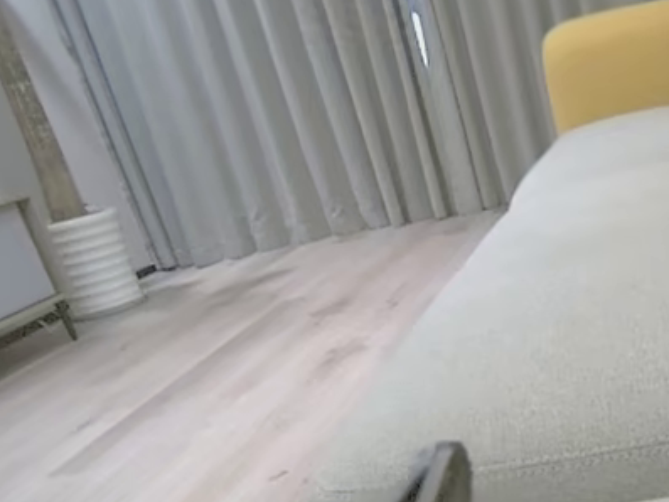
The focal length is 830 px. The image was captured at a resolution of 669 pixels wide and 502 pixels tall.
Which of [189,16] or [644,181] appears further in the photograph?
[189,16]

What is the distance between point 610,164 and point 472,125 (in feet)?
6.656

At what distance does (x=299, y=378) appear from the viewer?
2.038 meters

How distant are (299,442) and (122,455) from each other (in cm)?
42.0

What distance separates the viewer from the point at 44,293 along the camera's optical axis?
10.140 ft

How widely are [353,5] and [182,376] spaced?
1934 mm

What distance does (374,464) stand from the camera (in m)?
0.606

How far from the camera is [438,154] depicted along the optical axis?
3.699 meters

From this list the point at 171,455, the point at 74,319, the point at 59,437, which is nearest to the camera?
the point at 171,455

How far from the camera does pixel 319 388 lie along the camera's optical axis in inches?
75.51

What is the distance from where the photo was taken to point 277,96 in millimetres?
3872

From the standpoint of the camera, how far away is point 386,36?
366.9 cm

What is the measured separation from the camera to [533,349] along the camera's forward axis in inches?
25.91

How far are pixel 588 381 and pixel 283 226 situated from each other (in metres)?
3.443

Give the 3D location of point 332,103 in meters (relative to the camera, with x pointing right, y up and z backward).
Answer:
(0.015, 0.601, -3.796)

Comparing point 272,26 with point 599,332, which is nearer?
point 599,332

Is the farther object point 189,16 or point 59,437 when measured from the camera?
point 189,16

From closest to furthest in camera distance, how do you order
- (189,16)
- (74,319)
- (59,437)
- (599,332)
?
(599,332) → (59,437) → (74,319) → (189,16)

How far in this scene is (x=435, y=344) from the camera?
2.516 ft

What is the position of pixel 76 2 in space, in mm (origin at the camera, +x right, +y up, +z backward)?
(-963, 964, -4040)

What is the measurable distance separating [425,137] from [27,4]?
5.183 feet

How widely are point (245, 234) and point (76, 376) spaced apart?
151.2cm

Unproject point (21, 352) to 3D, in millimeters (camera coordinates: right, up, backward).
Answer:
(-993, -359, -3201)
